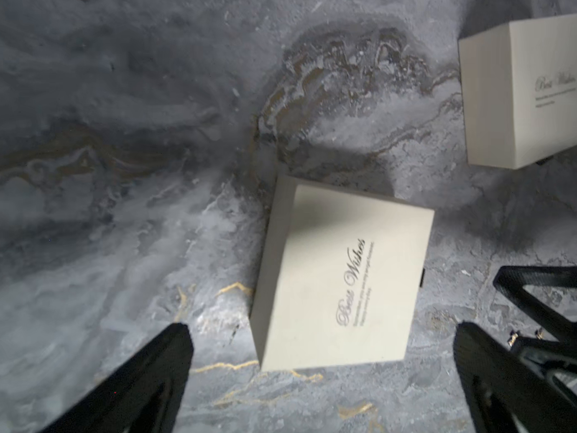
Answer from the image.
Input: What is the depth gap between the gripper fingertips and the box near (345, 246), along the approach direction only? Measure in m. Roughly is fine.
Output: 0.04
